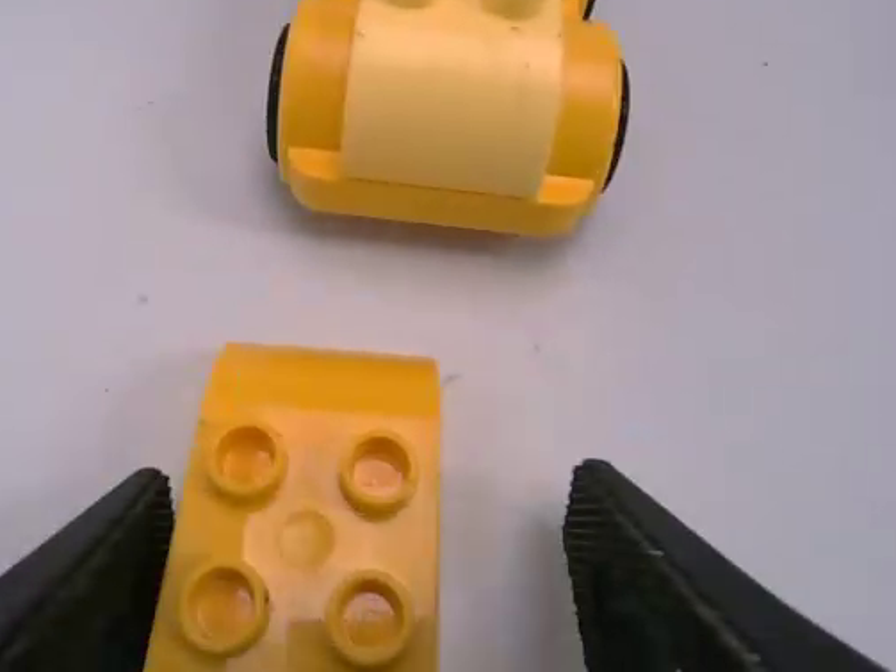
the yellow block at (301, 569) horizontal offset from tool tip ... 0.008 m left
